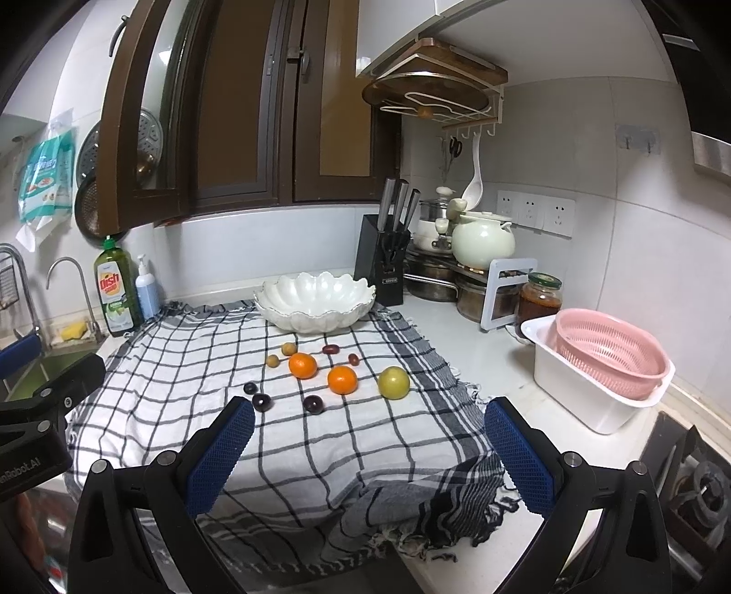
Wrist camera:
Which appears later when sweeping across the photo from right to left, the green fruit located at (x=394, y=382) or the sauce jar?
the green fruit

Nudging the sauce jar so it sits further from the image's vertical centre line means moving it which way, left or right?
right

